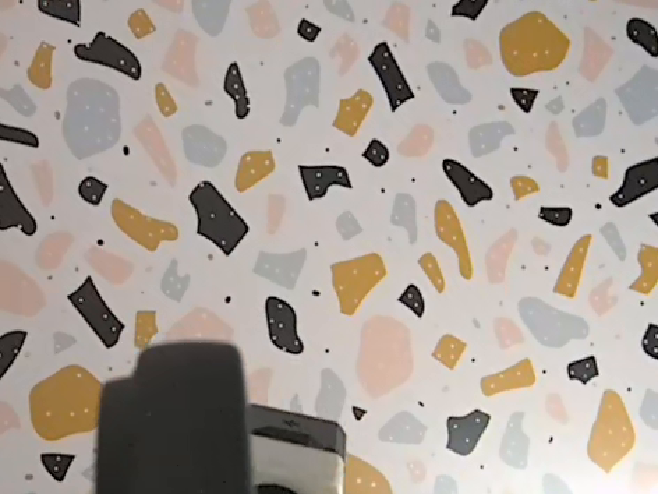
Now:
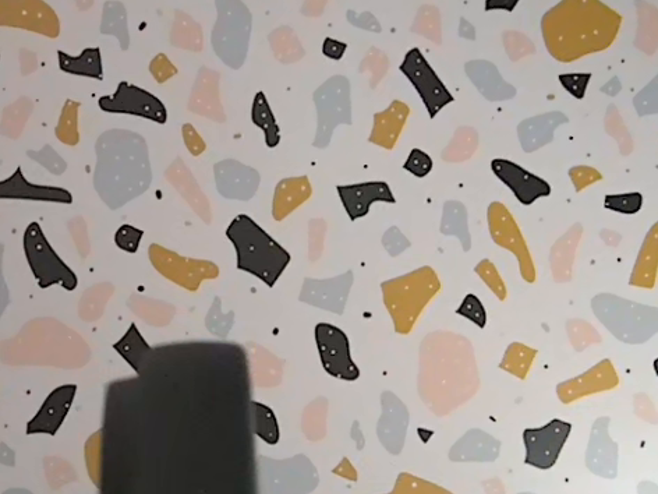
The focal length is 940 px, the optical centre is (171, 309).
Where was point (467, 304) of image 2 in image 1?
[408, 294]
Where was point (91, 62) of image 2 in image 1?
[69, 6]
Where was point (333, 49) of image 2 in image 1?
[308, 31]
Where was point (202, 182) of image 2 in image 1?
[170, 143]
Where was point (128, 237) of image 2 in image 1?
[92, 190]
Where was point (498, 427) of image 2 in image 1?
[425, 412]
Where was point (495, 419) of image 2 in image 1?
[423, 404]
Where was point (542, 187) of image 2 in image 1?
[486, 192]
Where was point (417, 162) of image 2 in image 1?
[375, 152]
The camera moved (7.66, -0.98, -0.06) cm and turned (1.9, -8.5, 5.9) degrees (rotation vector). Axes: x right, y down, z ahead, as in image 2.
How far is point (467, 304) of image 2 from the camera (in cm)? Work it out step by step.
Same point in image 1: (408, 294)
Lens distortion: small
Without the rotation = (408, 294) rotated by (-1.9, 8.5, -5.9) degrees = (562, 292)
Shift in x = 562 - 467 = 95 px
Pixels from centre = 562 - 171 = 391 px
Depth = (focal length · move right - pixels from centre · move ahead) / shift = (940 · 7.66 - 391 · (-0.06)) / 95 = (7200.4 - (-23.46)) / 95 = 7223.86 / 95 = 76.0 cm
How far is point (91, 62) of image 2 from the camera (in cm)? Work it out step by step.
Same point in image 1: (69, 6)
Lens distortion: small, but non-square pixels can throw off triangulation
Estimated depth ≈ 77.5 cm
